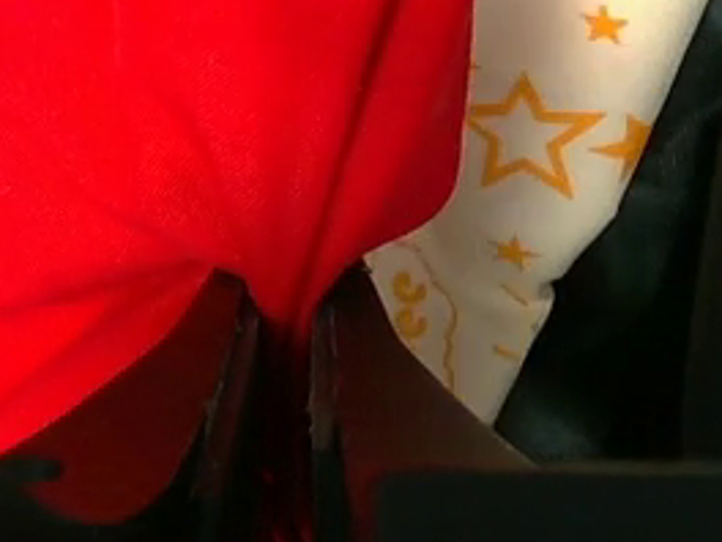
What depth does the camera see the point at (99, 236) at (centimeters)? No need to be exact. Don't use digits.
Answer: sixteen centimetres
Give the 3D distance separating the point at (121, 297) and the point at (146, 250). Answer in centimeters. No need to be exact. Don't use digits.
Answer: one centimetre
Distance of the point at (690, 524) from the lens (centimeters)? No need to be exact. Don't use digits.
Answer: three centimetres
Along the viewing direction, how far away is the point at (425, 461) (centimeters)? No need to be exact. Don't use digits.
Answer: eight centimetres
Please tell me whether the point at (146, 250) or the point at (685, 477) is farther from the camera.
Answer: the point at (146, 250)
Where along the depth axis is the point at (105, 173), counting from the camera (centimeters)? No need to be exact. Don't use digits.
Answer: sixteen centimetres
what's the real distance the point at (690, 524) to the point at (425, 461)
Answer in centimeters. No need to be exact. Don't use digits.
Answer: five centimetres
